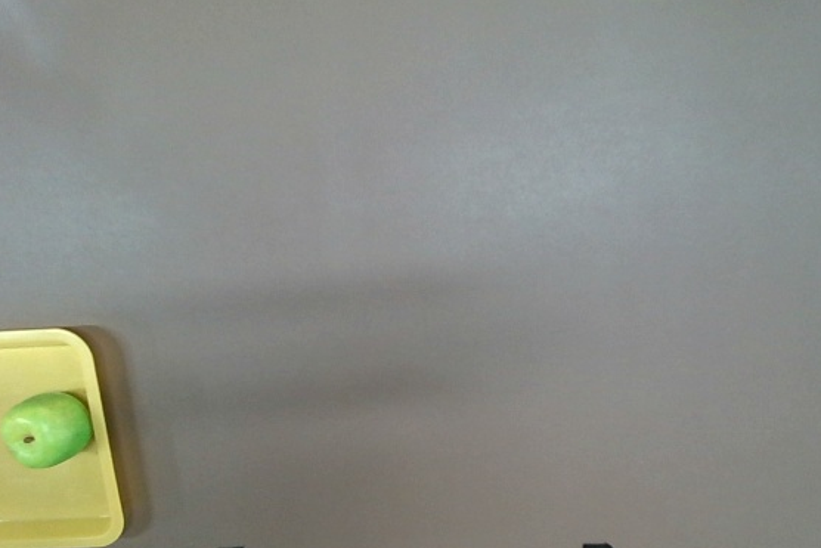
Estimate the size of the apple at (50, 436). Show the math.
Actual size ≈ 7.7 cm
Edges: (31, 396), (63, 461)
Apparent size = √((63 − 31)² + (461 − 396)²) = 72 px
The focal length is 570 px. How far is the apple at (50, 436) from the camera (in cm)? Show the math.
Distance = focal length × actual size / apparent size = 570 × 7.7 / 72 = 61.0 cm
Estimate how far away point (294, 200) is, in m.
0.609
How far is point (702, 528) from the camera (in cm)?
68.2
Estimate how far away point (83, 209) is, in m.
0.616
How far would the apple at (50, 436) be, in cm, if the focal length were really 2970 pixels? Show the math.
Distance = focal length × actual size / apparent size = 2970 × 7.7 / 72 = 317.6 cm
